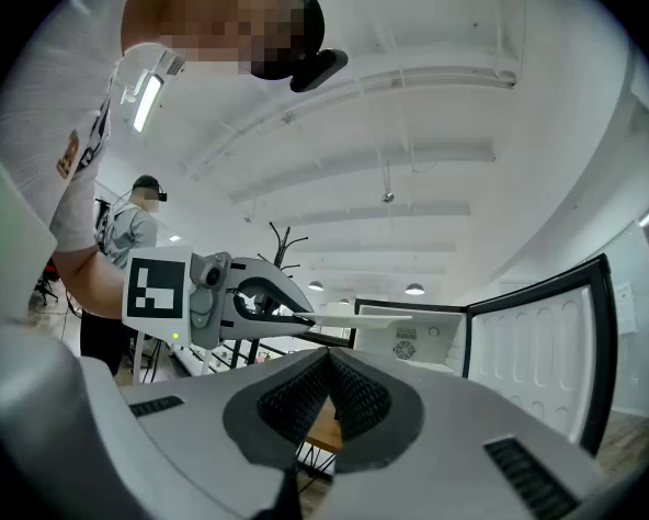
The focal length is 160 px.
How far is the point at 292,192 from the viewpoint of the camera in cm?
404.9

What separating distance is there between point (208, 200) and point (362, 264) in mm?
5579

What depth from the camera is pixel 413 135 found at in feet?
7.434

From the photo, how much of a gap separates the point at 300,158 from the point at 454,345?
3706 mm

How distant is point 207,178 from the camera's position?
12.041 ft

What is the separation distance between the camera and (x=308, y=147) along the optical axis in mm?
2856

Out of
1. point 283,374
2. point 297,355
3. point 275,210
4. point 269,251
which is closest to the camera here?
point 283,374

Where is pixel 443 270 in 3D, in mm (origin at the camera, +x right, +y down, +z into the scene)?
(4143, 355, 5033)

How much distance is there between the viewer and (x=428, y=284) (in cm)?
573.5

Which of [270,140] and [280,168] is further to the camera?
[280,168]

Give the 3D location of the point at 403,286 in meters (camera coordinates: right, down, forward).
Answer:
(3.281, 1.108, 6.400)

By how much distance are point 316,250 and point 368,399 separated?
605.0 cm

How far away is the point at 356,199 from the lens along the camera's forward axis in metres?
3.868

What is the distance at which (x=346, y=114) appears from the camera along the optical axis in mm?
2188

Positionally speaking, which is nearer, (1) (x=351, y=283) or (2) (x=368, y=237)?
(2) (x=368, y=237)

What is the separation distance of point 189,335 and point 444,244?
556.5 cm

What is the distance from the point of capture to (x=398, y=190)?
337.0 centimetres
